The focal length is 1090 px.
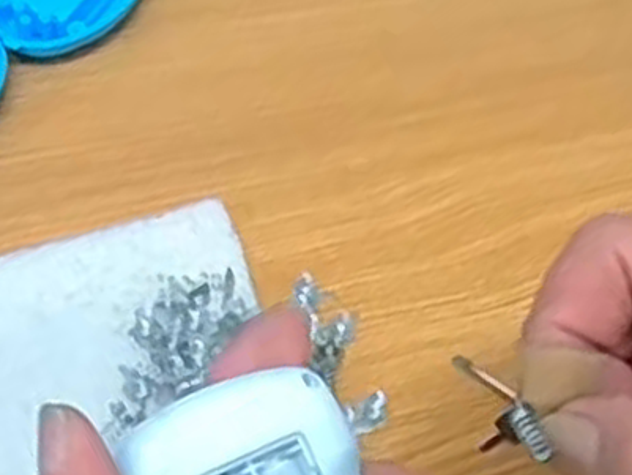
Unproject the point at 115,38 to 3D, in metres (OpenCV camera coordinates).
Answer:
(-0.082, -0.081, 0.445)

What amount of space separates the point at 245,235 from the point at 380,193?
55mm

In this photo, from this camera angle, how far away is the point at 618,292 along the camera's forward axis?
8.90 inches

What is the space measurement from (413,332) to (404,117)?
10.4 cm

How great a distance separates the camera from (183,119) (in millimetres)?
421

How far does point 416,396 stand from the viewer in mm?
354

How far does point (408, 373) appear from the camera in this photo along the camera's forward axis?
358 millimetres

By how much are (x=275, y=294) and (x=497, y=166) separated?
10.5cm

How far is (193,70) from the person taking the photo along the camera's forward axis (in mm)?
438

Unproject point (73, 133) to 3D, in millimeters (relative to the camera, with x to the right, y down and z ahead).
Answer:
(-92, -40, 410)

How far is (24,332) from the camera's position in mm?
341

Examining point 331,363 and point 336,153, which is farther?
point 336,153

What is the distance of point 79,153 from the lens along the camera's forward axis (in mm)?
404

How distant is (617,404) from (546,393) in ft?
0.050

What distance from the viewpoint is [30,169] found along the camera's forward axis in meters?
0.396

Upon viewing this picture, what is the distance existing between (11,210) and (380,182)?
13.6 cm

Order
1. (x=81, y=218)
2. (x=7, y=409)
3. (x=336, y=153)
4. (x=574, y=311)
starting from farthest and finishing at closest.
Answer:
(x=336, y=153)
(x=81, y=218)
(x=7, y=409)
(x=574, y=311)

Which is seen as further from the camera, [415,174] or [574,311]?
[415,174]

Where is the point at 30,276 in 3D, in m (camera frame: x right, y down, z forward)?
(-0.095, 0.013, 0.354)

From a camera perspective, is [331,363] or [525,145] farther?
[525,145]

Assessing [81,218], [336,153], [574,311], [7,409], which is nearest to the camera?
[574,311]

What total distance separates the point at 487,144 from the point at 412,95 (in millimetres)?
40

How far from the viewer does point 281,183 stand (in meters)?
0.404
